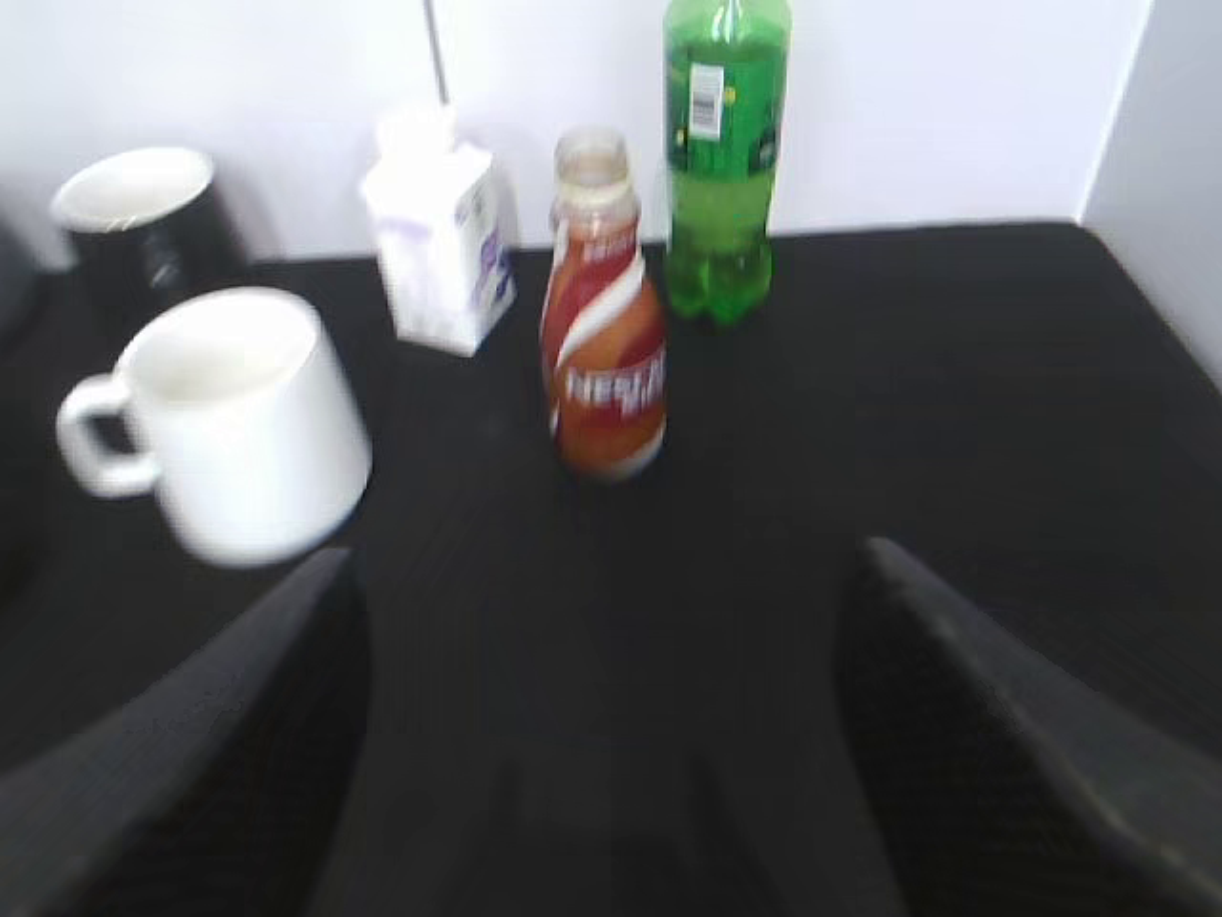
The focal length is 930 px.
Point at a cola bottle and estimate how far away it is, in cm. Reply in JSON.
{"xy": [604, 325], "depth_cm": 38.6}
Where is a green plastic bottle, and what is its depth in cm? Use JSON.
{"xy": [728, 46], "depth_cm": 42.1}
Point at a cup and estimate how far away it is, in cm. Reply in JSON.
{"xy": [146, 266], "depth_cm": 49.4}
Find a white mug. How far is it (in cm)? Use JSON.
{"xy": [273, 457], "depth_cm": 38.8}
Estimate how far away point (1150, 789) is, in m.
0.068
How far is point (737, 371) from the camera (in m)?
0.485
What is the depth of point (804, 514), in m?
0.414
